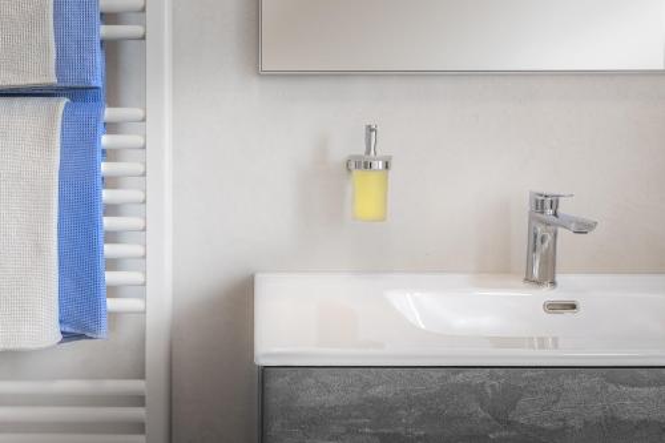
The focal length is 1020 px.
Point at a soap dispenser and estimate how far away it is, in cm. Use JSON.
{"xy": [370, 180], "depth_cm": 184.3}
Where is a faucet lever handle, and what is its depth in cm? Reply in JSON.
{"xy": [545, 201], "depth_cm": 184.4}
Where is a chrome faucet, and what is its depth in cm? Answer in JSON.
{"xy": [548, 236], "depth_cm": 185.3}
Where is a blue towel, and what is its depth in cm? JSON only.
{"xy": [83, 222], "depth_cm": 178.0}
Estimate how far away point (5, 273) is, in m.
1.771
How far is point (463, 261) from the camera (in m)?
1.956
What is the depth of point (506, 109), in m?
1.923
